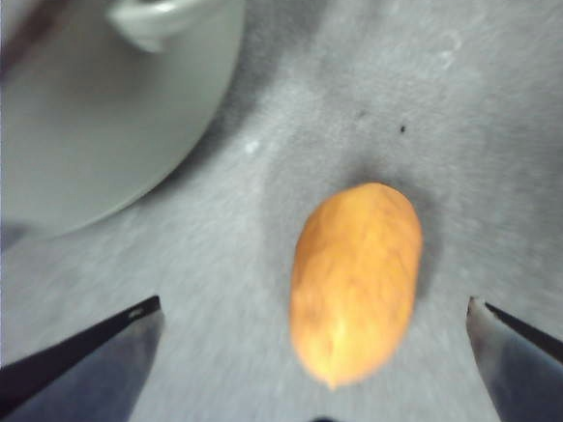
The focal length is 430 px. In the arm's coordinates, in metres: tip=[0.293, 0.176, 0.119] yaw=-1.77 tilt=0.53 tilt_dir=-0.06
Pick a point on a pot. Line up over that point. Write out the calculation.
Pot: at (117, 109)
Where the gripper would land: (325, 303)
Gap right in the image ≈ -0.076 m
Gap up in the image ≈ 0.071 m
Image right, in the arm's axes = (cos(yaw), sin(yaw)) = (cos(-1.77), sin(-1.77)) = (-0.198, -0.980)
Image up, in the arm's axes = (-sin(yaw), cos(yaw)) = (0.980, -0.198)
Move = gap right * image right + gap up * image up = -0.076 * (-0.198, -0.980) + 0.071 * (0.980, -0.198) = (0.085, 0.060) m
Target = tip + move = (0.293, 0.176) + (0.085, 0.060) = (0.378, 0.236) m
Length of the move = sqrt(0.085^2 + 0.060^2) = 0.104 m
Lined up before the move (within 0.02 m)? 0.104 >= 0.02, so no
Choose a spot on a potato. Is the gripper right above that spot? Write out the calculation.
Potato: at (357, 281)
Where the gripper would land: (325, 303)
Gap right in the image ≈ 0.014 m
Gap up in the image ≈ 0.009 m
Image right, in the arm's axes = (cos(yaw), sin(yaw)) = (cos(-1.77), sin(-1.77)) = (-0.198, -0.980)
Image up, in the arm's axes = (-sin(yaw), cos(yaw)) = (0.980, -0.198)
Move = gap right * image right + gap up * image up = 0.014 * (-0.198, -0.980) + 0.009 * (0.980, -0.198) = (0.006, -0.016) m
Target = tip + move = (0.293, 0.176) + (0.006, -0.016) = (0.299, 0.160) m
Length of the move = sqrt(0.006^2 + (-0.016)^2) = 0.017 m
Lined up (within 0.02 m)? 0.017 < 0.02, so yes
